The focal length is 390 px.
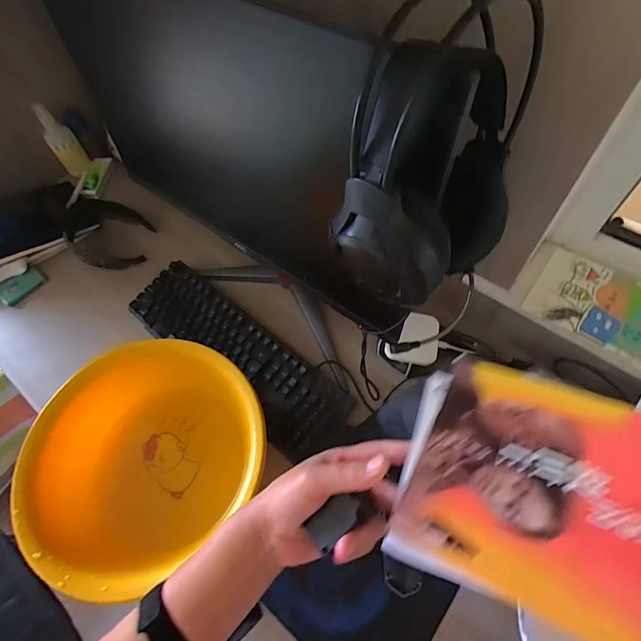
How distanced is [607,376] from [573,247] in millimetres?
198

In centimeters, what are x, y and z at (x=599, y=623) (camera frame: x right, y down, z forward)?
(15.3, 16.6, 21.6)

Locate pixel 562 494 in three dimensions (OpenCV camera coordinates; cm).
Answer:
(16.0, 11.5, 26.0)

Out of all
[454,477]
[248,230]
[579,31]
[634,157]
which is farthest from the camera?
[248,230]

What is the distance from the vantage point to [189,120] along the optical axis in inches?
28.29

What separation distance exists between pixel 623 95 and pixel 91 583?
2.345ft

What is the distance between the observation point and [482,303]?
2.140 feet

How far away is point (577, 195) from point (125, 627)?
0.684m

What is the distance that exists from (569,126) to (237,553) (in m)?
0.480

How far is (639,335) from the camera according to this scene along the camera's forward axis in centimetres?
52.5

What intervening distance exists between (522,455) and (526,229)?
1.043ft

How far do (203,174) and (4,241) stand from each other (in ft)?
1.422

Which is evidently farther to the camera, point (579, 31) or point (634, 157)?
point (634, 157)

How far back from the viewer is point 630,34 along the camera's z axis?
0.301 meters

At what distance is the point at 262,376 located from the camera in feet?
2.093

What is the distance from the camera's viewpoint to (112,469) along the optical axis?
57.2 cm

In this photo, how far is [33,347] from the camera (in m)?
0.852

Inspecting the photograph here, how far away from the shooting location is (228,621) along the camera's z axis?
31.0 cm

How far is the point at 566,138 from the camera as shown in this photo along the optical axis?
0.384 m

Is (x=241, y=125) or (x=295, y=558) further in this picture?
(x=241, y=125)

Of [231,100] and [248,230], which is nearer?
[231,100]

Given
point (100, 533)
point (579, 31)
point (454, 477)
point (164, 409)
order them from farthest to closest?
point (164, 409), point (100, 533), point (579, 31), point (454, 477)

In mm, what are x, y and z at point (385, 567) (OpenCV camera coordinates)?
(83, 315, 502)
